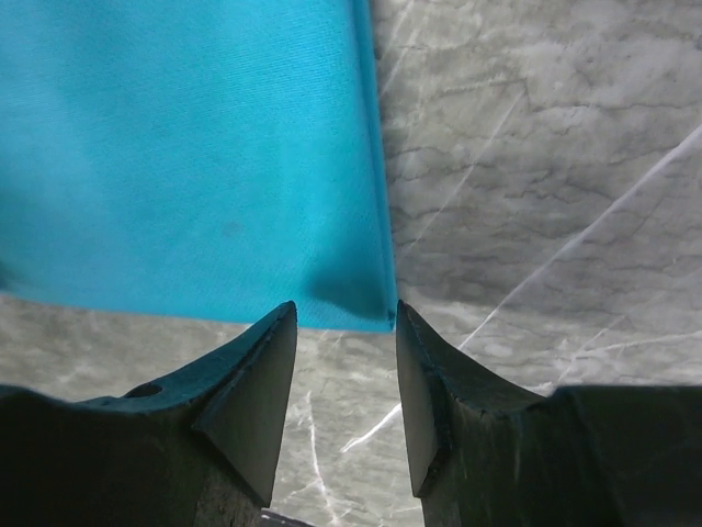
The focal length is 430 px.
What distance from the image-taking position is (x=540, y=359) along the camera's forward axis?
164 millimetres

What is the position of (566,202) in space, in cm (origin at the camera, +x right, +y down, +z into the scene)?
(6.2, -1.8, 12.8)

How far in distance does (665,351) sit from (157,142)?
18.9 centimetres

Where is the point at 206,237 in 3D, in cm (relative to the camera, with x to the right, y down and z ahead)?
(-5.8, -0.9, 16.2)

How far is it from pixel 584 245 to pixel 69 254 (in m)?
0.196

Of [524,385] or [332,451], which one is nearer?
[524,385]

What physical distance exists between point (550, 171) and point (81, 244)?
17.7 cm

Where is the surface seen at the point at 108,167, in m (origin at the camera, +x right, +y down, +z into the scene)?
(-0.090, -0.034, 0.153)

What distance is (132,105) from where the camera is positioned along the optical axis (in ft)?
0.457

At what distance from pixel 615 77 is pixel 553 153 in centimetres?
2.3

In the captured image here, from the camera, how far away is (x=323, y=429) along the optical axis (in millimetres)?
227

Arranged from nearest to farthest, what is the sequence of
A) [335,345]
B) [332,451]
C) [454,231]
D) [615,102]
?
[615,102]
[454,231]
[335,345]
[332,451]

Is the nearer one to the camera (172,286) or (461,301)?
(461,301)

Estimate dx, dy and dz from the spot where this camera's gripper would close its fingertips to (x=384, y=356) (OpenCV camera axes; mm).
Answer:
(16, 22, 35)

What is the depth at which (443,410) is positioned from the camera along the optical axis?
63mm

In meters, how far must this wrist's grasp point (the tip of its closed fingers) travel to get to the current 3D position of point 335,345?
0.043

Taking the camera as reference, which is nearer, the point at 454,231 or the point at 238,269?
the point at 454,231

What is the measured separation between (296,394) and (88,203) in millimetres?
125

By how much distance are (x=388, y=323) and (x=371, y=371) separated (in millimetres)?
38

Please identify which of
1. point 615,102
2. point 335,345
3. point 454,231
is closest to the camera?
point 615,102

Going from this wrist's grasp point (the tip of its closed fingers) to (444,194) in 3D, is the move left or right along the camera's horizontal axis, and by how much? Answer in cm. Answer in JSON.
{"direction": "right", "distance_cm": 3.2}

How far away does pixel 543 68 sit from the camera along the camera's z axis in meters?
0.110

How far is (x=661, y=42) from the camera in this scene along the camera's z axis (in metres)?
0.101

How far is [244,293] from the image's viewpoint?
0.173 m

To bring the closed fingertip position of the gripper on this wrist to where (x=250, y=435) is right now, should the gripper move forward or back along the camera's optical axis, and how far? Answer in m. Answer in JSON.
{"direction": "back", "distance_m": 0.058}

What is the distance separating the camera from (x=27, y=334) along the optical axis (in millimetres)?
245

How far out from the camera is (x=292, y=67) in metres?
0.121
